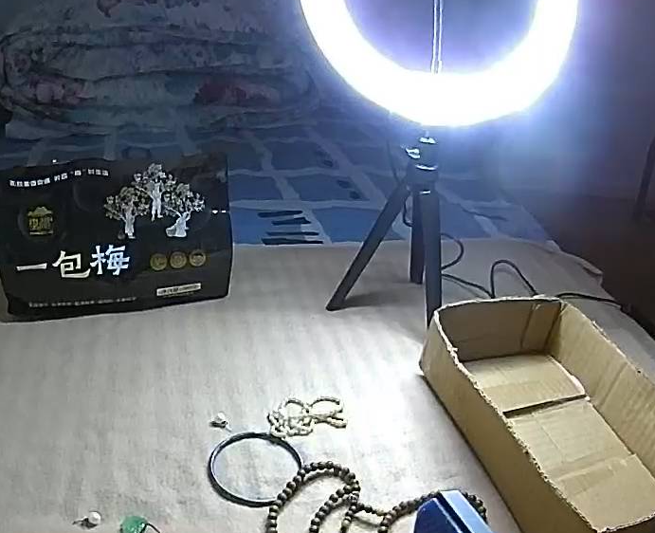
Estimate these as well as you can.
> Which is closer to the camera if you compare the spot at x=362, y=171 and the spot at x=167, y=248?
The spot at x=167, y=248.
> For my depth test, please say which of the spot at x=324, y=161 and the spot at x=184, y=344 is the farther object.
The spot at x=324, y=161.
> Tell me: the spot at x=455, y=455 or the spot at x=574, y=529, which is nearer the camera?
The spot at x=574, y=529.
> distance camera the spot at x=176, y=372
Roughly 496 mm.
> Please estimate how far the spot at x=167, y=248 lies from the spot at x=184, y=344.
Roughly 102 mm.
